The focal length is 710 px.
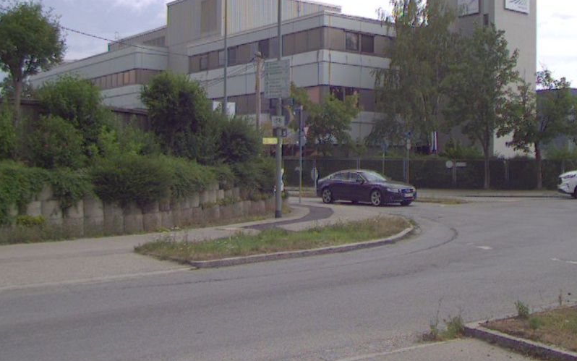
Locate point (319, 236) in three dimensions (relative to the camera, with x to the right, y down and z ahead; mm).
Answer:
(551, 970, 12992)

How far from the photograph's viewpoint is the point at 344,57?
55.9 m

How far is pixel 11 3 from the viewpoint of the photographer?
55.5 ft

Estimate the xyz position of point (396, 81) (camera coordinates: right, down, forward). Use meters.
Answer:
(8.02, -7.06, 52.68)

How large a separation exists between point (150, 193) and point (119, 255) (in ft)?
19.6

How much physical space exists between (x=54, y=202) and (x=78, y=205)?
0.58m

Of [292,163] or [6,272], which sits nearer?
[6,272]

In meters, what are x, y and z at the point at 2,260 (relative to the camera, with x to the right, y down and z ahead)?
(-4.39, 1.16, 10.91)

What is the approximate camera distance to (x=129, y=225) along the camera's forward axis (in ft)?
54.1

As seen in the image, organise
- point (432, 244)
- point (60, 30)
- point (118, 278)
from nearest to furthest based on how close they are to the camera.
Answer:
point (118, 278) → point (432, 244) → point (60, 30)

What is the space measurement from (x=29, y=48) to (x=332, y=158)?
97.2 feet

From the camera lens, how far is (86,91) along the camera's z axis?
60.3ft

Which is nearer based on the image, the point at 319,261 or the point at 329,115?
the point at 319,261

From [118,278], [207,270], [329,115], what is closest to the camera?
[118,278]

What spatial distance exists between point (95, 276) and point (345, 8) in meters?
49.0

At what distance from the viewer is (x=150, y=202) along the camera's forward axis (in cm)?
1726

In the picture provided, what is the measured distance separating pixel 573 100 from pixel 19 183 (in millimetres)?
30784

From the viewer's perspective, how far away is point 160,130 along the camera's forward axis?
21.1 m

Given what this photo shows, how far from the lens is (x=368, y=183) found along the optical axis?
28002 millimetres

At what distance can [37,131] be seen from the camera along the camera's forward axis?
16674 millimetres

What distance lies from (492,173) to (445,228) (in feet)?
87.0

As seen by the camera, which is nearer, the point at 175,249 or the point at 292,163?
the point at 175,249

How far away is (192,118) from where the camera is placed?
73.7 ft
